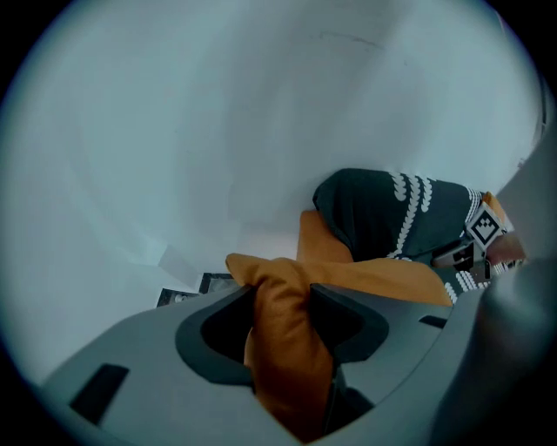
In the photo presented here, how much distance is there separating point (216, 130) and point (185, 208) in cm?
24.3

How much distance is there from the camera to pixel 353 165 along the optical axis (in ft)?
0.921

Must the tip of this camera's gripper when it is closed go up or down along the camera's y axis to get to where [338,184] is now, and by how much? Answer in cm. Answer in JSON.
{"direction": "up", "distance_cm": 14.4}

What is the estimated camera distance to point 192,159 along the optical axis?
25.1 cm

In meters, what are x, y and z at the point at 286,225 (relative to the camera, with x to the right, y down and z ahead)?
(0.026, 0.005, 0.412)

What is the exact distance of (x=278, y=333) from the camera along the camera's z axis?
0.254 feet

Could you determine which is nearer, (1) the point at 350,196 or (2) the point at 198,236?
(1) the point at 350,196

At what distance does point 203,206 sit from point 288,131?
0.291 m

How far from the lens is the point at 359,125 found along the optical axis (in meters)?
0.214

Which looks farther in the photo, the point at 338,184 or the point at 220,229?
the point at 220,229

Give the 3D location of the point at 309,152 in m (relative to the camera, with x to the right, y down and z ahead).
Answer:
(0.066, -0.155, 0.260)

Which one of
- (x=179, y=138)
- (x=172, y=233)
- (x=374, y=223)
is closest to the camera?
(x=179, y=138)

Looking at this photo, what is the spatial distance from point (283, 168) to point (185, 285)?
26.59 inches

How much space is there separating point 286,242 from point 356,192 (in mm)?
287

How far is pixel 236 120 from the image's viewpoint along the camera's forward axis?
0.209 m

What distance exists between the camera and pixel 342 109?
0.196m

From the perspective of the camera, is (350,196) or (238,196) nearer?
(350,196)

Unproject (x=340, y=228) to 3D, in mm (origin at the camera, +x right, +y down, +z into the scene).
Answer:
(145, 12, 289)

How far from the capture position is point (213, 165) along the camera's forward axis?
10.55 inches

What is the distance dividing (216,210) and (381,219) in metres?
0.449

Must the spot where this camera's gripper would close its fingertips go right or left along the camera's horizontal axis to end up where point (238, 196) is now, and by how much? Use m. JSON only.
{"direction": "left", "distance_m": 0.113}

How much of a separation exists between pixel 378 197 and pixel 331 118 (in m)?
0.208

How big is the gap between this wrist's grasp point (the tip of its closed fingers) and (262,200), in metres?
0.264

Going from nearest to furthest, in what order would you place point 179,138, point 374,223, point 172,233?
point 179,138
point 374,223
point 172,233

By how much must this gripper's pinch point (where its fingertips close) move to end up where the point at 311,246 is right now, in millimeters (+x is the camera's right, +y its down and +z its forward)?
(67, 0, 186)

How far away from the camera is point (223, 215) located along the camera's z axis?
0.368 metres

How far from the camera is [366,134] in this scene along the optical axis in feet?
0.743
